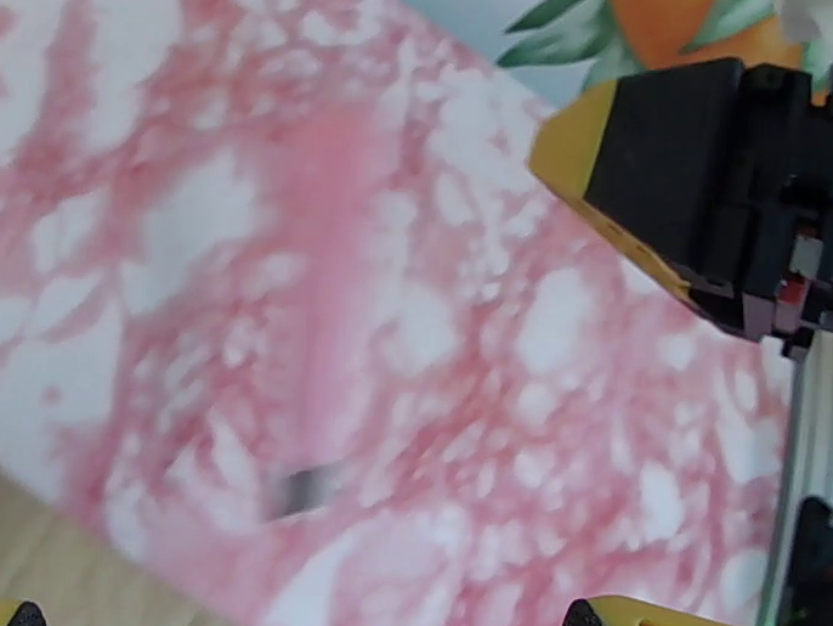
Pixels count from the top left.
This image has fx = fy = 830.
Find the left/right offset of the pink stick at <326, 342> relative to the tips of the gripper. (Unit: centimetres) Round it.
Right by 3 cm.
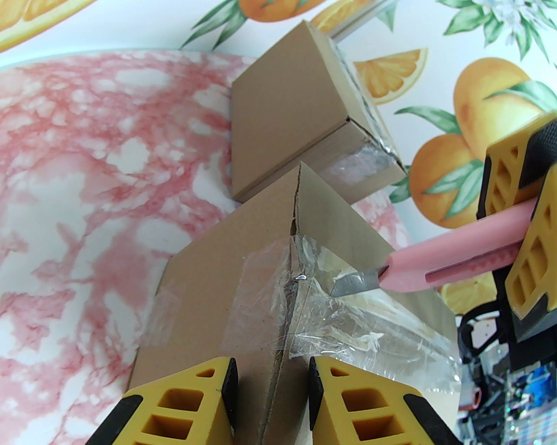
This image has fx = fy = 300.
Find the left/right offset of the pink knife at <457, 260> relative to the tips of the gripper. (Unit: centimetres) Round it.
Right by 6 cm.
